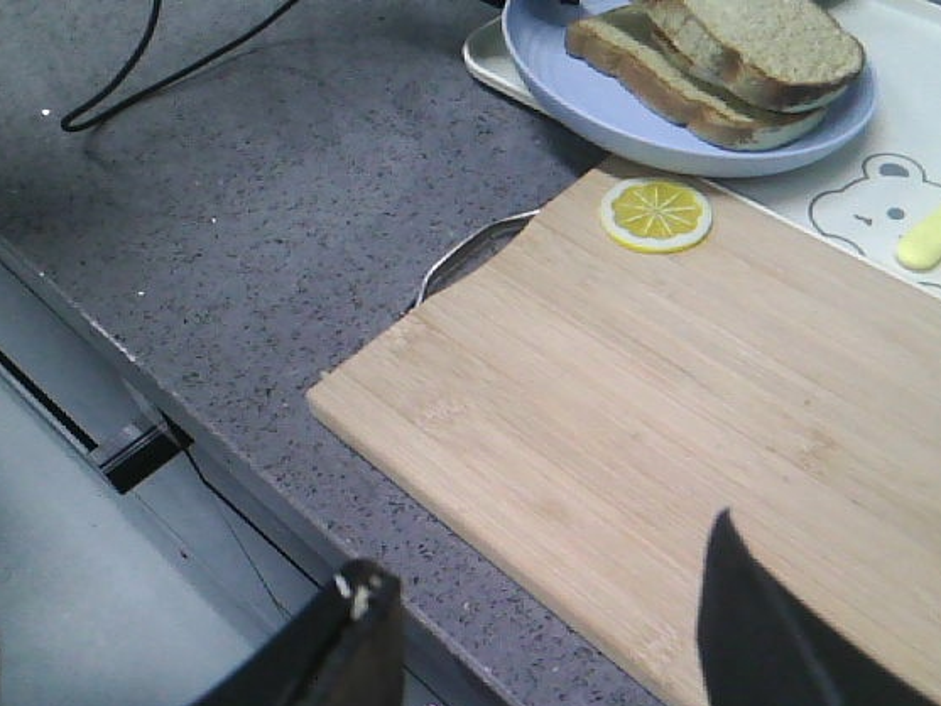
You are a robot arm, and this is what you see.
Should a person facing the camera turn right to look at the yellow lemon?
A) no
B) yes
A

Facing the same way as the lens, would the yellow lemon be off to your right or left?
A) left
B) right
B

